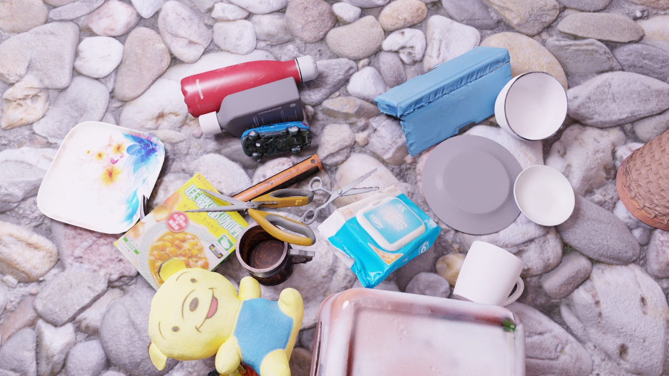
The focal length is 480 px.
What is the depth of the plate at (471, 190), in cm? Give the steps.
Opposite edges: (422, 169), (522, 169)
Real size ≈ 16.9 cm
Size in pixels = 522 - 422 = 100 px
Distance = focal length · real size / size in pixels = 480 · 16.9 / 100 = 81.1 cm
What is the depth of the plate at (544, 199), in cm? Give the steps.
Opposite edges: (513, 195), (574, 195)
Real size ≈ 10.1 cm
Size in pixels = 574 - 513 = 61 px
Distance = focal length · real size / size in pixels = 480 · 10.1 / 61 = 79.5 cm
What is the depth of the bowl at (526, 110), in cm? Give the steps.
Opposite edges: (494, 106), (568, 106)
Real size ≈ 12.5 cm
Size in pixels = 568 - 494 = 74 px
Distance = focal length · real size / size in pixels = 480 · 12.5 / 74 = 81.1 cm
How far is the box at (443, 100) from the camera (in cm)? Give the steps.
Opposite edges: (384, 113), (508, 51)
Real size ≈ 24.8 cm
Size in pixels = √((508 - 384)² + (113 - 51)²) = 139 px
Distance = focal length · real size / size in pixels = 480 · 24.8 / 139 = 85.6 cm
